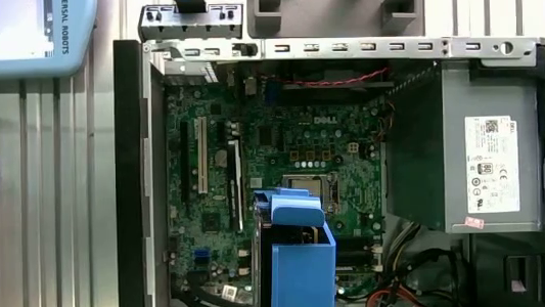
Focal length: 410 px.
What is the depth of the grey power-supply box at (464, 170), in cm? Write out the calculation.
Real size ≈ 13.7 cm
Opposite edges: (462, 61), (466, 232)
Size in pixels = sqrt((466 - 462)^2 + (232 - 61)^2) = 171 px
Distance from the camera = focal length * real size / size in pixels = 410 * 13.7 / 171 = 32.8 cm
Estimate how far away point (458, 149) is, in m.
0.323
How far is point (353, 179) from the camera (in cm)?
46.2
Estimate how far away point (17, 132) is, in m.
0.474
